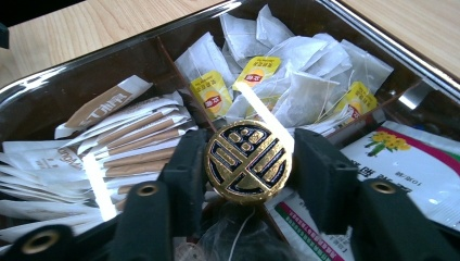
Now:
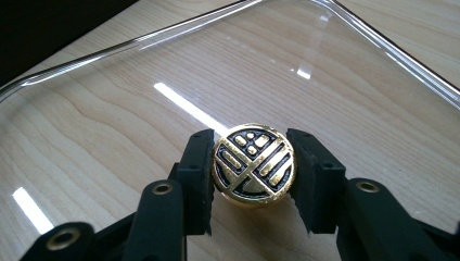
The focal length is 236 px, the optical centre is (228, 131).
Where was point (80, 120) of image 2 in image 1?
out of view
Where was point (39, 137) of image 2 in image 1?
out of view
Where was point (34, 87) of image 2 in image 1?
out of view
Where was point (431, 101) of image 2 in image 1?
out of view
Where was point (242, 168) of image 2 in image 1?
moved
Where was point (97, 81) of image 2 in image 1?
out of view
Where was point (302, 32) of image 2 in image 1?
out of view
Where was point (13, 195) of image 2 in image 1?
out of view
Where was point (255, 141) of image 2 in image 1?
moved
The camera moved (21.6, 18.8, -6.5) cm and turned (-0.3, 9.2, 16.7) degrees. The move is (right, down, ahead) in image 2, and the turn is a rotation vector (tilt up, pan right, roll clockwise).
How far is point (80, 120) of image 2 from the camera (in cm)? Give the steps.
In image 1: out of view, so can't triangulate
Depth ≈ 14.5 cm
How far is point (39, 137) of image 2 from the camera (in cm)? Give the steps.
In image 1: out of view, so can't triangulate
Depth ≈ 14.1 cm
